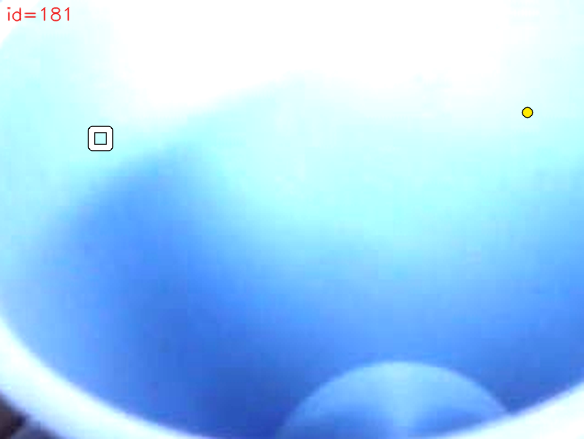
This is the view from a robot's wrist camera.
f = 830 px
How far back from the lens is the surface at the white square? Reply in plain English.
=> Looks like 10.2 cm.
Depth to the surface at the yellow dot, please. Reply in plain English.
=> Looks like 11.1 cm.
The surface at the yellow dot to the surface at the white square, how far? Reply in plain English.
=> ~5.6 cm
